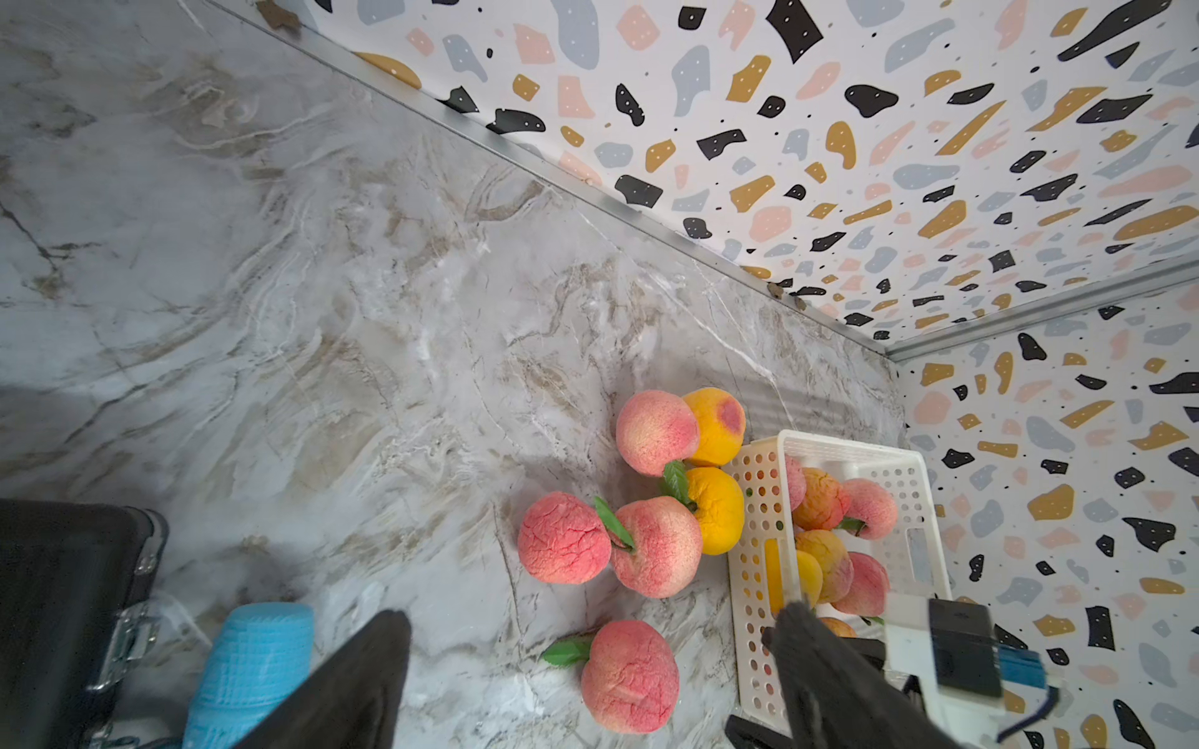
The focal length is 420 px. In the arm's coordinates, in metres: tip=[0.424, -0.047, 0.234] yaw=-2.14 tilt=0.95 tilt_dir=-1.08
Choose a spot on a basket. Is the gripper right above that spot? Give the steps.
Basket: at (757, 493)
Going straight down, the gripper lands at: (399, 569)
Offset right in the picture: about 0.307 m
Offset up in the picture: about 0.054 m
Picture right, in the arm's axes = (cos(yaw), sin(yaw)) = (cos(-2.14), sin(-2.14)) = (-0.539, -0.842)
Picture up, in the arm's axes = (-sin(yaw), cos(yaw)) = (0.842, -0.539)
Move = offset right * picture right + offset up * picture up = 0.307 * (-0.539, -0.842) + 0.054 * (0.842, -0.539) = (-0.120, -0.288) m
Goal = tip + move = (0.424, -0.047) + (-0.120, -0.288) = (0.304, -0.335) m
Length of the move = sqrt((-0.120)^2 + (-0.288)^2) = 0.312 m
Lined up (within 0.02 m)? 0.312 >= 0.02, so no
